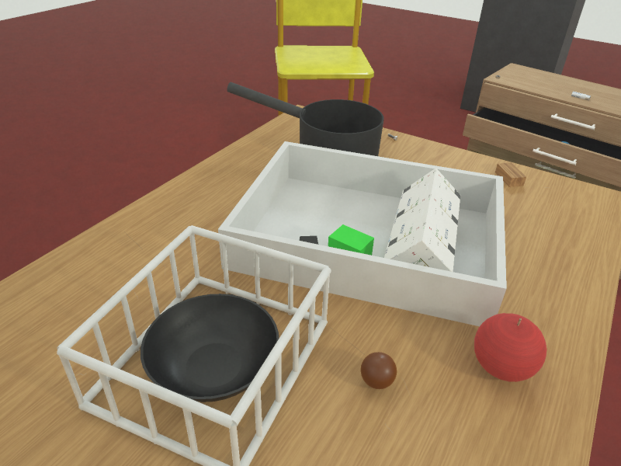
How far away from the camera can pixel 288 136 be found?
1.149 meters

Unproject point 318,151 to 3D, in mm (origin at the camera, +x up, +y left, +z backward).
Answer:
(151, -15, -940)

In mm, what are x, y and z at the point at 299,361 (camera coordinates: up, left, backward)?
(-158, 14, -620)

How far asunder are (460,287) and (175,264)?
37.8 cm

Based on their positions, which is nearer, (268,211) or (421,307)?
(421,307)

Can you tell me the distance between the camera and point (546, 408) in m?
0.592

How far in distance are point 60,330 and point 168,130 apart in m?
2.282

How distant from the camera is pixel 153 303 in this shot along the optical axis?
64.9 centimetres

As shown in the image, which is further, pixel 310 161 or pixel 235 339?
pixel 310 161

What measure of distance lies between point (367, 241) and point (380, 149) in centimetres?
41.3

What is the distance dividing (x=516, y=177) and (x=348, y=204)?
0.345 m

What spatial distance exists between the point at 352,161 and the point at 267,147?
0.248 metres

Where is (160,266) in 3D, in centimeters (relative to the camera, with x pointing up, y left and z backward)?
(-5.2, 23.0, -77.2)

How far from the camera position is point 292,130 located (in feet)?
3.860

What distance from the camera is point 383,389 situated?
605 millimetres

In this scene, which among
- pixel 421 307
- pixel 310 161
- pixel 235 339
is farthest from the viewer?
pixel 310 161

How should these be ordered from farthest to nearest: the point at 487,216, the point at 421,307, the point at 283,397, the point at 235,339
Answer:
the point at 487,216, the point at 421,307, the point at 235,339, the point at 283,397

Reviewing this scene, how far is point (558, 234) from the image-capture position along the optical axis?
87.4 centimetres

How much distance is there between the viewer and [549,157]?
75.65 inches

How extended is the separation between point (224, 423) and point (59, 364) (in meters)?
0.286

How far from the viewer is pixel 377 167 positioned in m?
0.924

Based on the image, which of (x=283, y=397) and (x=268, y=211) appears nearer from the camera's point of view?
(x=283, y=397)

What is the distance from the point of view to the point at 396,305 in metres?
0.715
